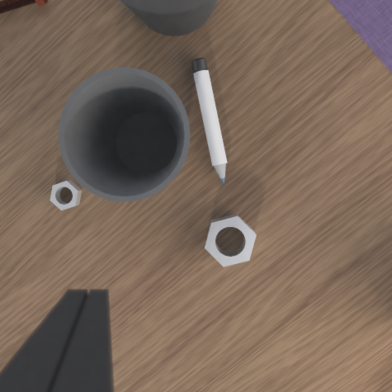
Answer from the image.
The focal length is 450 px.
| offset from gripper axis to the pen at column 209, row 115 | 0.043 m to the right, 0.005 m up |
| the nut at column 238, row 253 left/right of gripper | right |
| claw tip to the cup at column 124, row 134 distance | 0.234 m |
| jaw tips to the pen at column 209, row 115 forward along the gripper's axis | 0.225 m |
